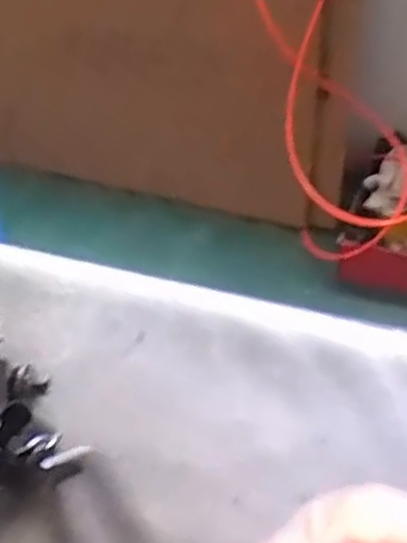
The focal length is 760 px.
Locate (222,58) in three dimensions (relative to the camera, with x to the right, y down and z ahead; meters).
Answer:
(0.039, -0.423, 1.517)

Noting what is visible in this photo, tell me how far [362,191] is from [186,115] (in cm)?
42.7

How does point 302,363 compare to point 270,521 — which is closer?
point 270,521

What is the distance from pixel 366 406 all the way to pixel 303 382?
0.048m

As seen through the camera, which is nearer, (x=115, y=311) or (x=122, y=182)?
(x=115, y=311)

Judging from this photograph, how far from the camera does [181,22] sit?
1489 millimetres

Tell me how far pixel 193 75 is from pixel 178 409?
3.906 ft

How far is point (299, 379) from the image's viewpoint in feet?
1.744

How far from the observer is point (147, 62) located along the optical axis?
1.634 metres

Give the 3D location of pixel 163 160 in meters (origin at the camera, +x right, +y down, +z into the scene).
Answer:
(-0.095, -0.268, 1.850)

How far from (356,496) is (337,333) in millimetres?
207

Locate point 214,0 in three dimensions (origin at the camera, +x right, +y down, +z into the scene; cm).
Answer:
(2.1, -49.2, 138.8)

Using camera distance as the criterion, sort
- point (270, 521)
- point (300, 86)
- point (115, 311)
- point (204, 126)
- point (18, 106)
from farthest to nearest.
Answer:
point (18, 106), point (204, 126), point (300, 86), point (115, 311), point (270, 521)

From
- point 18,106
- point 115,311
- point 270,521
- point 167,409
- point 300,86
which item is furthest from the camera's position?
point 18,106

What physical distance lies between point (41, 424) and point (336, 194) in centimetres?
129.3

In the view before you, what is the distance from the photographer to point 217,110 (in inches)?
64.41

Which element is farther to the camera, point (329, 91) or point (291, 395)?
point (329, 91)

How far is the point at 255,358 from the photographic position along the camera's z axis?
54.7 cm

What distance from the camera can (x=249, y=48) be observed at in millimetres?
1460

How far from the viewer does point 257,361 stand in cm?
54.5

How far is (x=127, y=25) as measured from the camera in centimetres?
157.8

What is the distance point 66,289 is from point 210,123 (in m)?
1.127

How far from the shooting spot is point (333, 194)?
1.694 m
